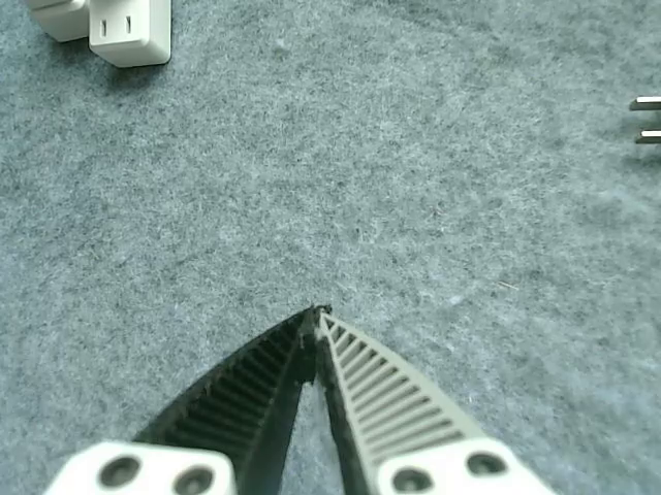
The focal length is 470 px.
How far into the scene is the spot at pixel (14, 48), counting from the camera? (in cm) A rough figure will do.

23

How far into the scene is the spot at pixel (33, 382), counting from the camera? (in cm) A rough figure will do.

19

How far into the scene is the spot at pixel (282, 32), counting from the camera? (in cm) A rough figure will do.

20

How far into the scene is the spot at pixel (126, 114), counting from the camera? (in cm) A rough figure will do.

21

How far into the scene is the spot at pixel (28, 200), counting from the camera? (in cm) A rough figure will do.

21

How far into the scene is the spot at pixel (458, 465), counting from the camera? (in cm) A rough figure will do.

7

